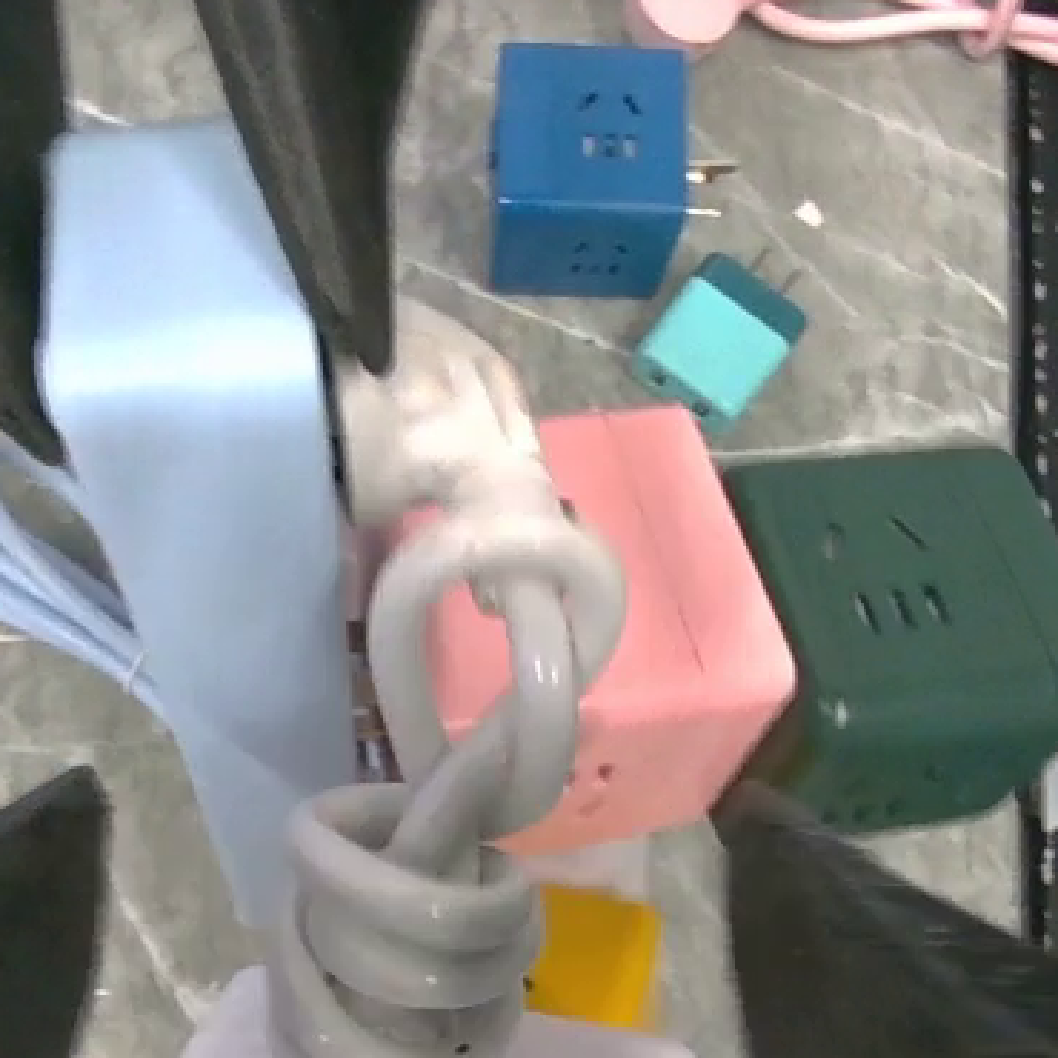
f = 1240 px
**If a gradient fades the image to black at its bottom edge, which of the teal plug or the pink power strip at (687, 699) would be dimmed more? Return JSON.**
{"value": "the pink power strip"}

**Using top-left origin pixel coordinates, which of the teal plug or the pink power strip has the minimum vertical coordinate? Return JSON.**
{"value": "the teal plug"}

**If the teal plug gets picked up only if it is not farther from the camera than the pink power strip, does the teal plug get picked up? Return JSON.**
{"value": "no"}

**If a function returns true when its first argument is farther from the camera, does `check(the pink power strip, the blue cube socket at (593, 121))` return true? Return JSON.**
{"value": "no"}

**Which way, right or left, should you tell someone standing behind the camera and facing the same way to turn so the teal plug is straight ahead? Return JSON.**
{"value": "right"}

